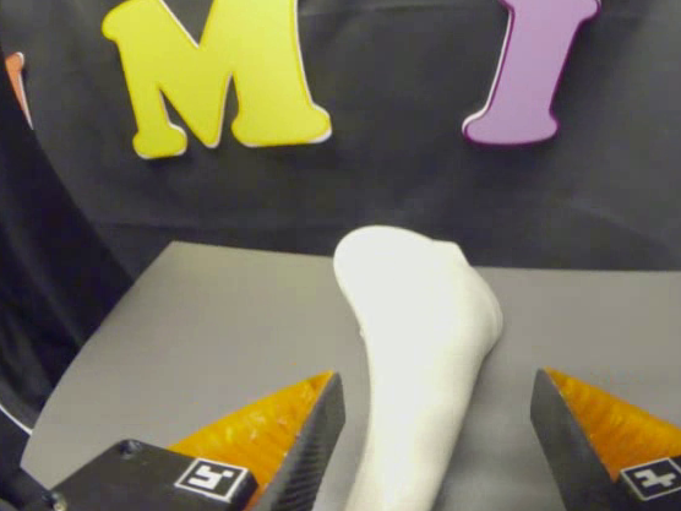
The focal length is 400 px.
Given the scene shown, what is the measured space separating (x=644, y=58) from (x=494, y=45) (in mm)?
185

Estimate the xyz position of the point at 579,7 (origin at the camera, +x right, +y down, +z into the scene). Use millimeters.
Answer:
(235, -305, 280)

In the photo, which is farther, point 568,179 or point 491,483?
point 568,179

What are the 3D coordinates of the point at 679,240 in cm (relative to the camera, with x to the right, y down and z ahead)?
(48.5, -1.4, 41.8)

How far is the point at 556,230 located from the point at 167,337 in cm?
48.3

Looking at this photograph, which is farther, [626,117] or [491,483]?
[626,117]

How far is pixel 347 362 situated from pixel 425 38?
38.7 centimetres

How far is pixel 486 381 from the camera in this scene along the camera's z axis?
0.203 metres

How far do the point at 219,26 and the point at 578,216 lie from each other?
0.564 m

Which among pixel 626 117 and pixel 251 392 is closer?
pixel 251 392

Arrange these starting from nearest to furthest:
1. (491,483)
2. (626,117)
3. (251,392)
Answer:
(491,483), (251,392), (626,117)

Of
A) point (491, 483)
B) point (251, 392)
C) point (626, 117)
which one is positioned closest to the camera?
point (491, 483)

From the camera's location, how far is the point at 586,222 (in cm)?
45.4

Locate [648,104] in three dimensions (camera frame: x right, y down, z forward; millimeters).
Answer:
(352, -204, 325)

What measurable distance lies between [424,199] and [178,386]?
0.397 m

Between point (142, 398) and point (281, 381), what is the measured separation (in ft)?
0.342

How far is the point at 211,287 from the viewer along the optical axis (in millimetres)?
313

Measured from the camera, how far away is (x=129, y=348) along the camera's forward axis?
0.262 m

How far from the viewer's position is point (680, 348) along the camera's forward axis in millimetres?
176

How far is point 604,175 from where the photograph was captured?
40.4 cm

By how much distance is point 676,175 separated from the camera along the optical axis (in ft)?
1.191

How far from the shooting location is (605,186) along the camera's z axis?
1.352ft

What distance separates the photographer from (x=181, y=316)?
0.943 ft
